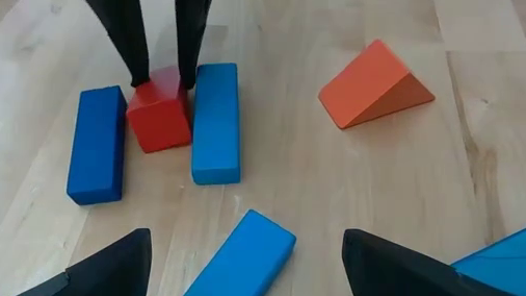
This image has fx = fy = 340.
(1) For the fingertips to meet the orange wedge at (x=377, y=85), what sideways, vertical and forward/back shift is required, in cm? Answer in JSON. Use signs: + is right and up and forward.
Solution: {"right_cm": 7, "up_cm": 5, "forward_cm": 9}
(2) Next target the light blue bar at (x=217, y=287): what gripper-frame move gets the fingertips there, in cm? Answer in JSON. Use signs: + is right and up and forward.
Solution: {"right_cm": -1, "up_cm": -3, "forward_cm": 2}
